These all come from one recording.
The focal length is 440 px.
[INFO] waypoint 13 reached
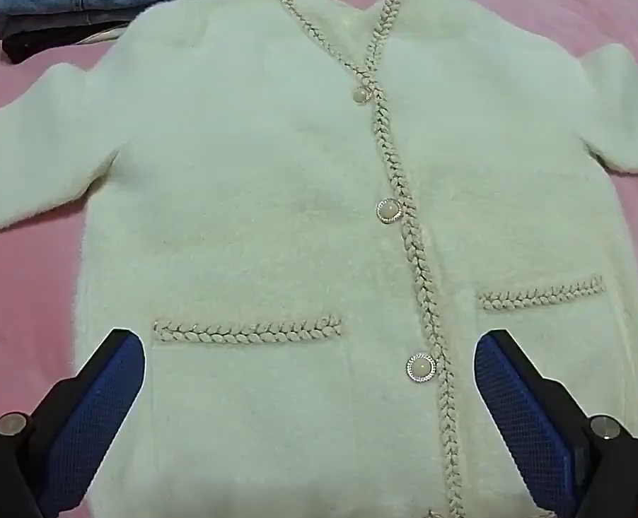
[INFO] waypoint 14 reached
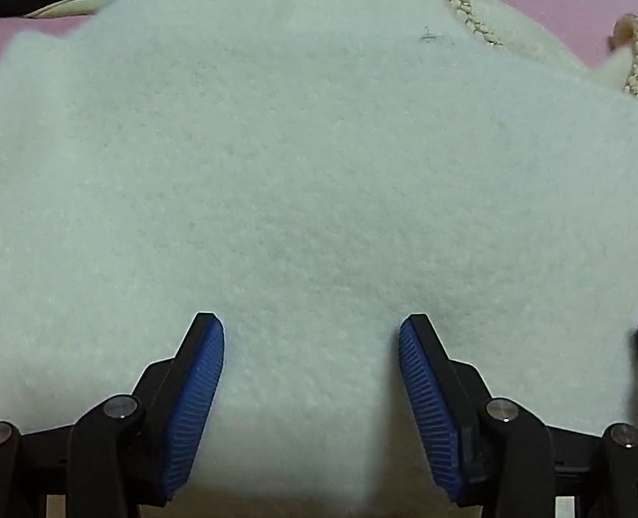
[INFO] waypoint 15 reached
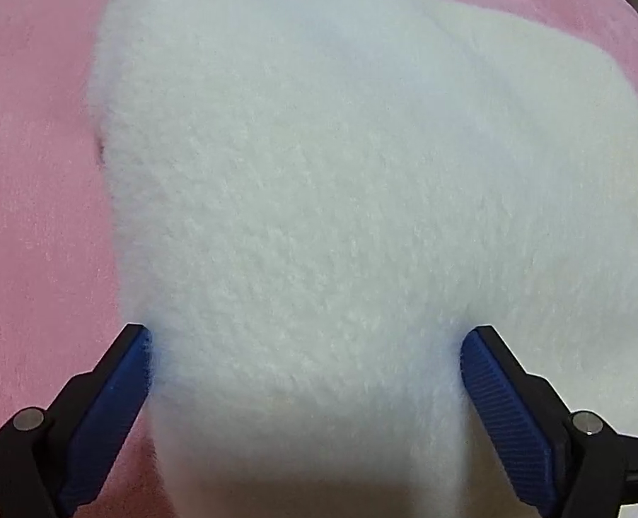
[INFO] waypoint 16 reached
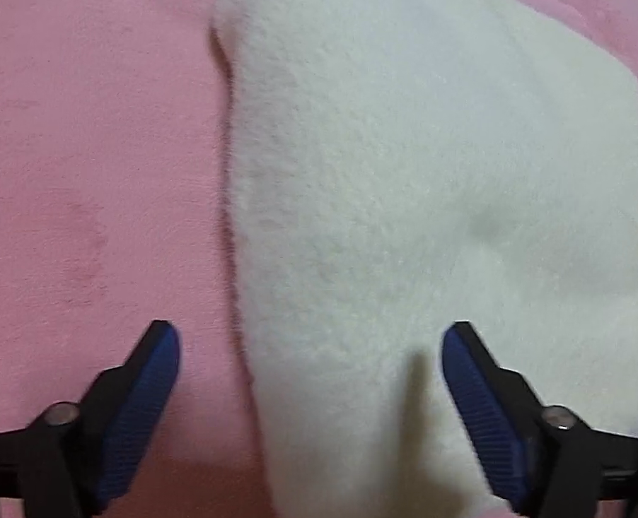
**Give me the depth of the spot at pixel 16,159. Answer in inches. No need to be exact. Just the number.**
6

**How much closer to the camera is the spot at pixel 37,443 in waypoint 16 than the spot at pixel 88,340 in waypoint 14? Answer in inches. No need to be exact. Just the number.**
2

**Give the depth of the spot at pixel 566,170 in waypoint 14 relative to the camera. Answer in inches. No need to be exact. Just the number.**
6

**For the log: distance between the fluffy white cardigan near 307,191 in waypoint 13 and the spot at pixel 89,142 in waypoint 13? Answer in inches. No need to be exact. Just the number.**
9

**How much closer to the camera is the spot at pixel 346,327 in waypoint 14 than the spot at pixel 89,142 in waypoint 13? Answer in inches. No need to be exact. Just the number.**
10

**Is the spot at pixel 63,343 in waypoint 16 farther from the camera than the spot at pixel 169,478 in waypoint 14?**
yes

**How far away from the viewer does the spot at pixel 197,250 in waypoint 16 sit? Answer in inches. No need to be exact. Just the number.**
7

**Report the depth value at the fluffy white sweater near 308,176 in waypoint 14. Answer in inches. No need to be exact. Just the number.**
5

